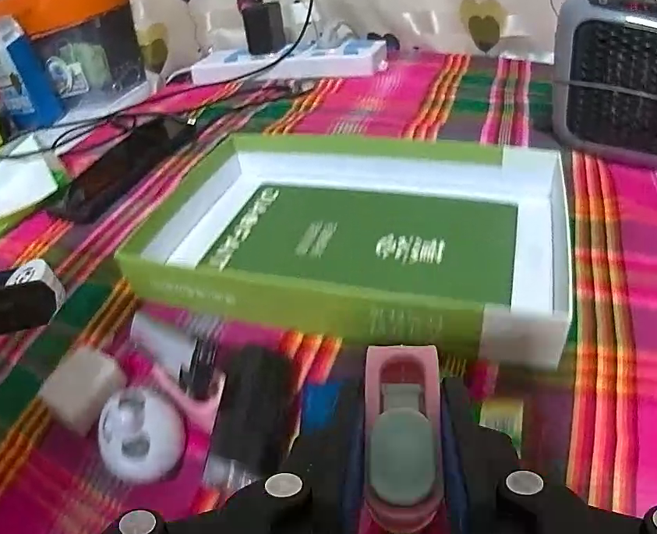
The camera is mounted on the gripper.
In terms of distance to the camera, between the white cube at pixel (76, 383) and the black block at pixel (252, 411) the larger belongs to the white cube.
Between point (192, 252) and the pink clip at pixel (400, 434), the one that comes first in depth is the pink clip at pixel (400, 434).
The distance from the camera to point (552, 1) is 47 centimeters.
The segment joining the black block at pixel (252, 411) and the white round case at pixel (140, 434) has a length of 5 centimeters.
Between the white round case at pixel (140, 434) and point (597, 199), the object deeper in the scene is point (597, 199).
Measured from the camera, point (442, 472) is 9 centimeters away.
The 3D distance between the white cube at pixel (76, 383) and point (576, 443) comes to 23 centimeters.
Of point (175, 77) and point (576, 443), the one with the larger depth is point (175, 77).
